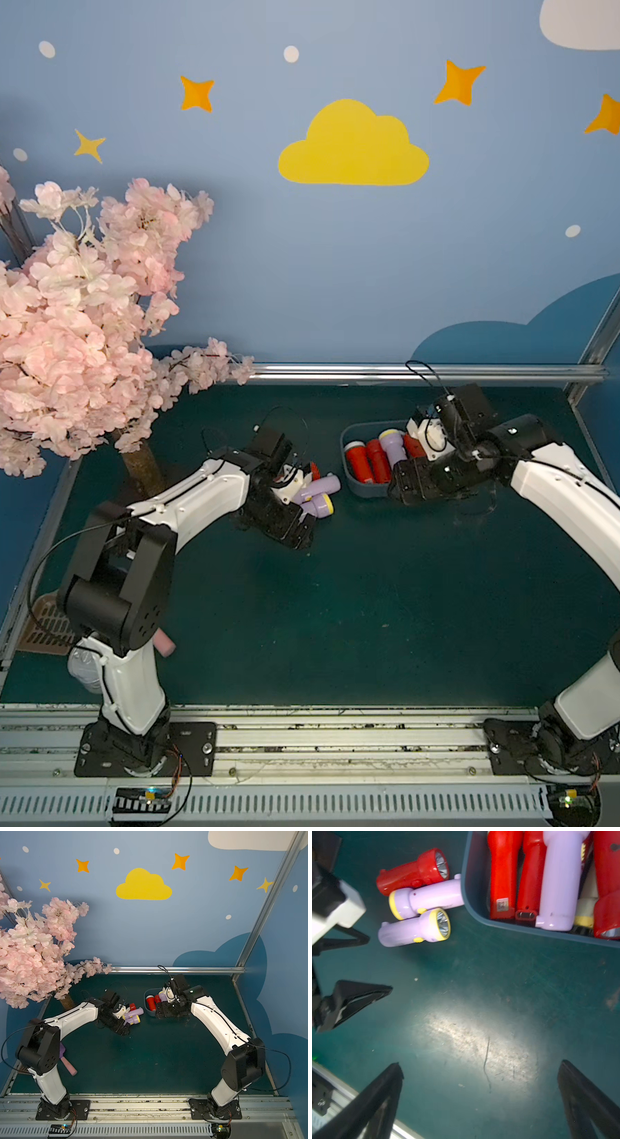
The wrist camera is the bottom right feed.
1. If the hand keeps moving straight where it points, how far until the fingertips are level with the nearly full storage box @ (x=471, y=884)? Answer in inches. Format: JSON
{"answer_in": 7.6}
